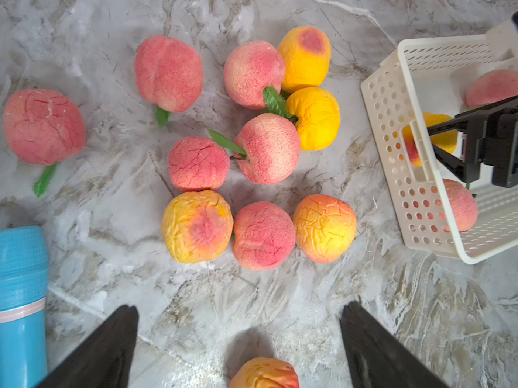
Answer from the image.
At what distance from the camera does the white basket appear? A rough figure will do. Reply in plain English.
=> Around 41 centimeters.
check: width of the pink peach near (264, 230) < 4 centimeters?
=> No
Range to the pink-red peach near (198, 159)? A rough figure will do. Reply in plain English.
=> I'd estimate 24 centimeters.
